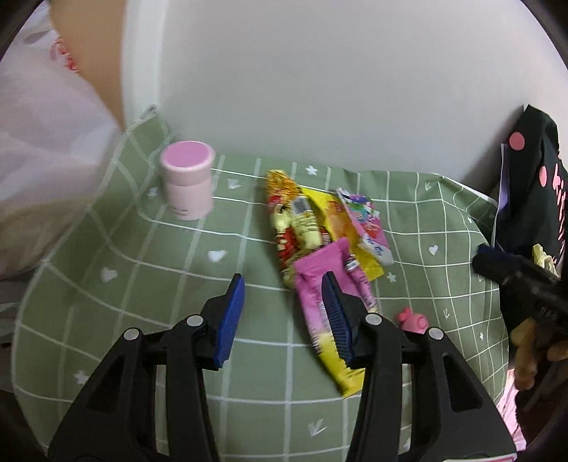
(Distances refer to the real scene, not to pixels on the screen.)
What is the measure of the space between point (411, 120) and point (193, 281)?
321 millimetres

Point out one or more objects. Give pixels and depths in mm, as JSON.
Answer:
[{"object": "yellow-and-red snack wrapper", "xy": [295, 220], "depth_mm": 215}, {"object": "pink-and-yellow wrapper", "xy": [312, 291], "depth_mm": 176}, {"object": "green checked tablecloth", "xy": [170, 284], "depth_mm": 164}, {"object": "yellow packet", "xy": [330, 227], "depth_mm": 225}, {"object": "pink-and-white sachet", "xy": [366, 224], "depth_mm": 254}]

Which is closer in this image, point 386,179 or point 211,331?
point 211,331

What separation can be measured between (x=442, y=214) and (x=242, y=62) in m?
0.334

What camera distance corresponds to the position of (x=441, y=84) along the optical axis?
181 millimetres

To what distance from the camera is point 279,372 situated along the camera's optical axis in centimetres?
14.1

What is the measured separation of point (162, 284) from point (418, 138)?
358 mm

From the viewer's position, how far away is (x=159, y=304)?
0.150 m

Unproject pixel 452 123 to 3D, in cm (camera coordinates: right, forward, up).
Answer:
(25.1, 22.1, 15.5)

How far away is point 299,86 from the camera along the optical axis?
8.38 inches

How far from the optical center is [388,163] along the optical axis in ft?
0.945

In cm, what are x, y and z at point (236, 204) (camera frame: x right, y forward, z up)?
(-5.1, 24.0, 2.7)

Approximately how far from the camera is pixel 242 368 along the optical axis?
0.137m

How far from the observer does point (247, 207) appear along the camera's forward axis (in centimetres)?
24.0

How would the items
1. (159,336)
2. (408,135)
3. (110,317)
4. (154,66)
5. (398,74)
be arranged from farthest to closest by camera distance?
(408,135) → (398,74) → (154,66) → (110,317) → (159,336)

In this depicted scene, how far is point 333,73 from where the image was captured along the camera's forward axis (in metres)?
0.198

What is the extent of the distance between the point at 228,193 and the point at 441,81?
319mm

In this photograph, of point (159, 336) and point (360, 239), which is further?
point (360, 239)
